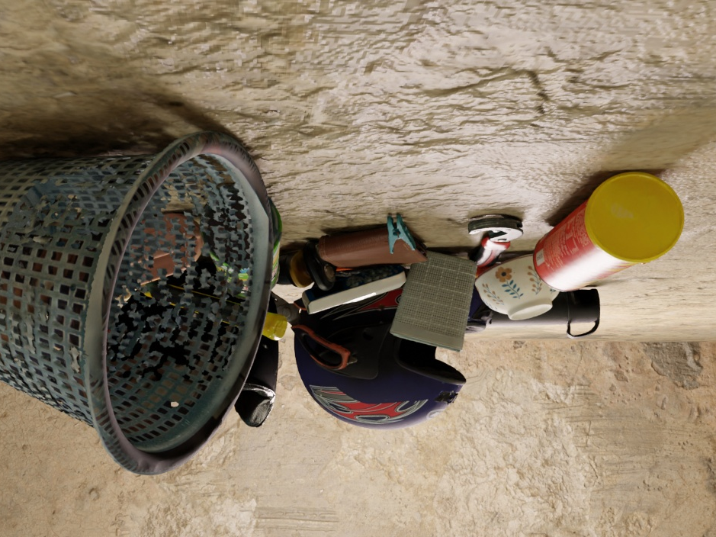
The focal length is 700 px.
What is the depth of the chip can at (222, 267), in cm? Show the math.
Edges: (218, 270), (279, 212)
True size across the view ≈ 8.3 cm
Size in pixels = √((279 - 218)² + (270 - 212)²) = 84 px
Distance from the camera = focal length × true size / size in pixels = 700 × 8.3 / 84 = 69.2 cm
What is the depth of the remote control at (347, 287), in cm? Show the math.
Edges: (301, 299), (405, 272)
True size across the view ≈ 13.0 cm
Size in pixels = √((405 - 301)² + (299 - 272)²) = 107 px
Distance from the camera = focal length × true size / size in pixels = 700 × 13.0 / 107 = 85.0 cm
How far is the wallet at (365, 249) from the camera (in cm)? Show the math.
Edges: (319, 257), (424, 251)
True size across the view ≈ 11.9 cm
Size in pixels = √((424 - 319)² + (257 - 251)²) = 105 px
Distance from the camera = focal length × true size / size in pixels = 700 × 11.9 / 105 = 79.3 cm
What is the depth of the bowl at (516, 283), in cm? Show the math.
Edges: (498, 264), (535, 316)
True size across the view ≈ 8.4 cm
Size in pixels = √((535 - 498)² + (316 - 264)²) = 64 px
Distance from the camera = focal length × true size / size in pixels = 700 × 8.4 / 64 = 91.9 cm
